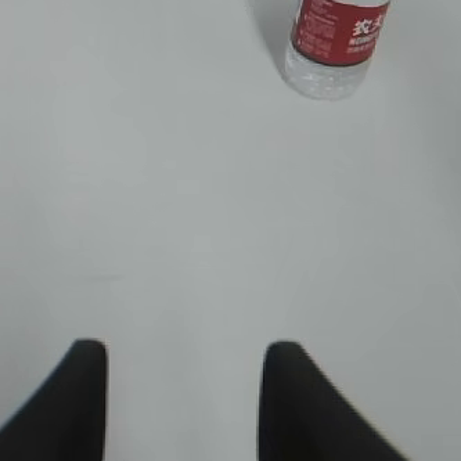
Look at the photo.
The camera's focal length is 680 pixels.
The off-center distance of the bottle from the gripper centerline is 105 mm to the right.
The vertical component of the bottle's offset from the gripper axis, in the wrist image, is 30 mm up.
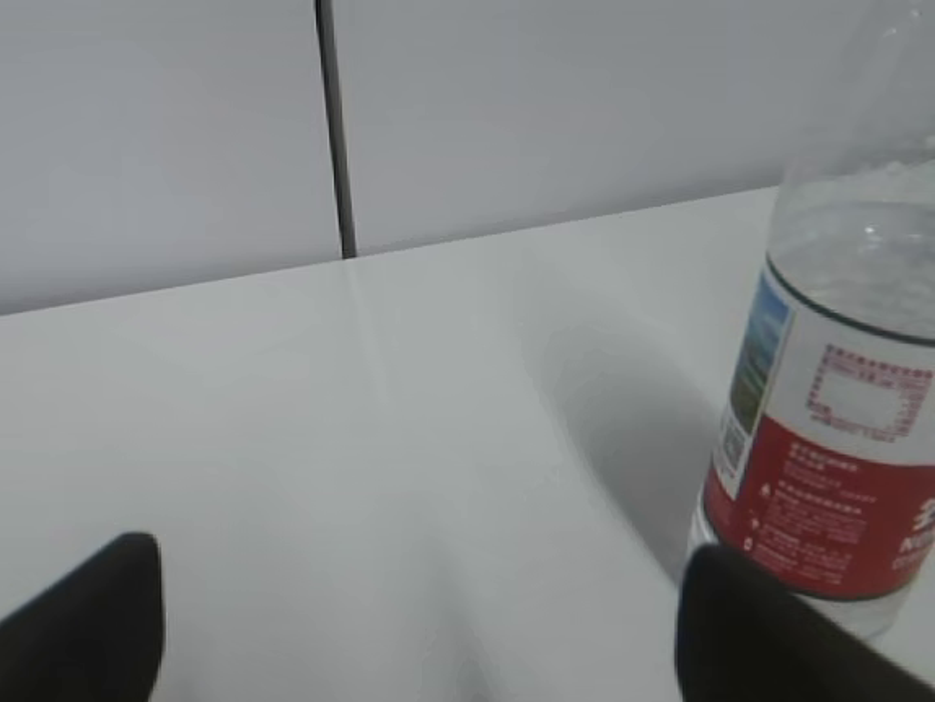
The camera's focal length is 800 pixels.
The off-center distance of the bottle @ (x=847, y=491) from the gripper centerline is 105 mm to the right.
